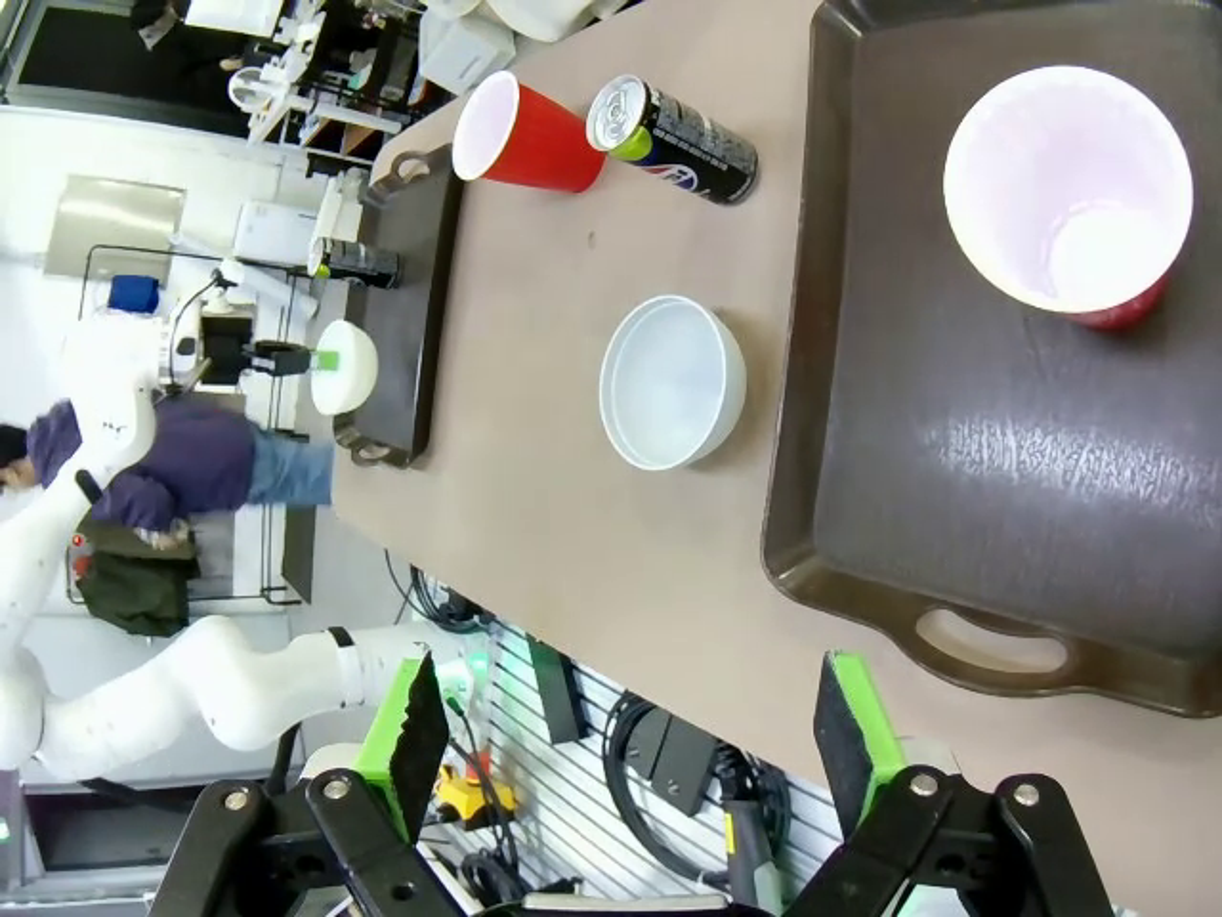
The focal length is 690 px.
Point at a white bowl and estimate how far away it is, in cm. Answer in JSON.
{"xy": [673, 386], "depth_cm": 48.7}
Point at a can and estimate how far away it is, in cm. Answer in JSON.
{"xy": [642, 125], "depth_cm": 36.5}
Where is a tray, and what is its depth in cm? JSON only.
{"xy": [413, 220], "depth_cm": 80.7}
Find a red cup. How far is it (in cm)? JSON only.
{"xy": [516, 138], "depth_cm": 48.5}
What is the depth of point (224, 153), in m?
3.392
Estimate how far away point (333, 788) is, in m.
0.091
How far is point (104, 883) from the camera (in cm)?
273.7
